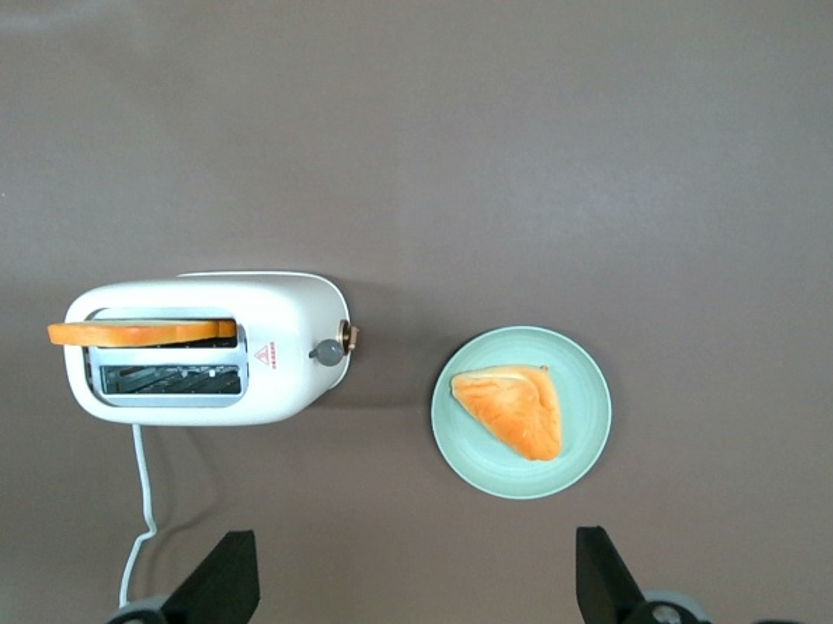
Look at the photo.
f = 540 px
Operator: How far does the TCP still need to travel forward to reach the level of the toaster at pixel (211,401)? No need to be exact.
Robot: 0.32m forward.
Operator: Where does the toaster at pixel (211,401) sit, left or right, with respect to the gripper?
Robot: Pretty sure it's left.
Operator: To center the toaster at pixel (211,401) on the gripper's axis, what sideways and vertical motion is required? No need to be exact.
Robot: It's 0.21m left and 0.04m down.
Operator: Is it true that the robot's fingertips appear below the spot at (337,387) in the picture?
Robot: Yes.
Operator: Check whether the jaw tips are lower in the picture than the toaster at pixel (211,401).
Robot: Yes.
